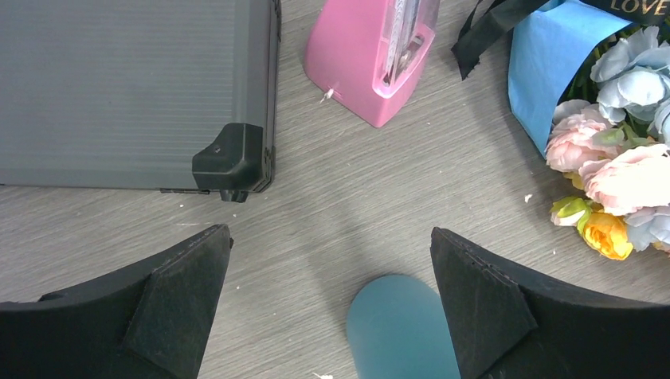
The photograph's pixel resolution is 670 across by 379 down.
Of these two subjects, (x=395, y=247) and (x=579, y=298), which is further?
(x=395, y=247)

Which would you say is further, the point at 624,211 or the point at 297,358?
the point at 297,358

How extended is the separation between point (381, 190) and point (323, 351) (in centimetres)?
17.3

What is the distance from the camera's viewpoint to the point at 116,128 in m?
0.26

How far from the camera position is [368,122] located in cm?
36.3

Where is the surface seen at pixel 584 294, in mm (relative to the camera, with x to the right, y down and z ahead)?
(55, 23, 74)

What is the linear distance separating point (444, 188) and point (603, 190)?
0.442 ft

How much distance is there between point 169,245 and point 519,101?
384 millimetres

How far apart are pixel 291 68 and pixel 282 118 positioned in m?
0.06

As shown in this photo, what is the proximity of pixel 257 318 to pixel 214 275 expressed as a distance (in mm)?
239

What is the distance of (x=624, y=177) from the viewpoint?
0.897ft

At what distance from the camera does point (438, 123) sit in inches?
14.54

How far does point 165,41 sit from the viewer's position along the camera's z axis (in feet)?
0.86

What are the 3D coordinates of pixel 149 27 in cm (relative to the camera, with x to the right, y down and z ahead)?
(-14.4, -12.5, 26.4)

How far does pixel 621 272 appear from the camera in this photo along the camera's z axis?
360 millimetres

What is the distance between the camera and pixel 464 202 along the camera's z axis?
362mm

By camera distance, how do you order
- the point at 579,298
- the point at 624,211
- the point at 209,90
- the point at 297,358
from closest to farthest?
the point at 579,298 < the point at 209,90 < the point at 624,211 < the point at 297,358

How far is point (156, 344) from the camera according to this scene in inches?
3.47

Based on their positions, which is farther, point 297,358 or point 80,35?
point 297,358

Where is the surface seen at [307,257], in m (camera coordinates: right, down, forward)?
(-0.029, 0.070, 0.353)

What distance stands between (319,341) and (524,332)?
0.30m

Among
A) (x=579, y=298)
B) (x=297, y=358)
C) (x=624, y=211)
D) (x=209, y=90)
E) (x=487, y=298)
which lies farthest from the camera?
(x=297, y=358)

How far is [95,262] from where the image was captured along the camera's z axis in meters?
0.35
